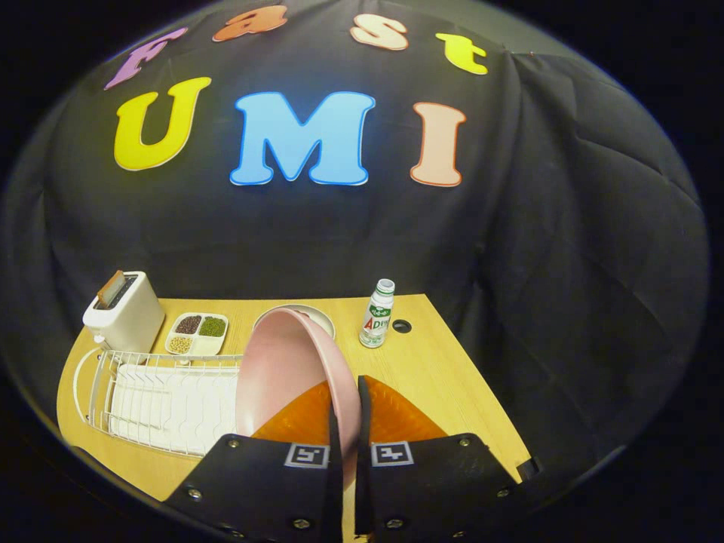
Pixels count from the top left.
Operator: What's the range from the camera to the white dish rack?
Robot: I'd say 308mm.
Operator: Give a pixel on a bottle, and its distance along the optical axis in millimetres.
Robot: (377,314), 507mm
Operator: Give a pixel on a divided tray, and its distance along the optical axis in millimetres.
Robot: (197,333), 492mm
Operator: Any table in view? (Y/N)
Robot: Y.
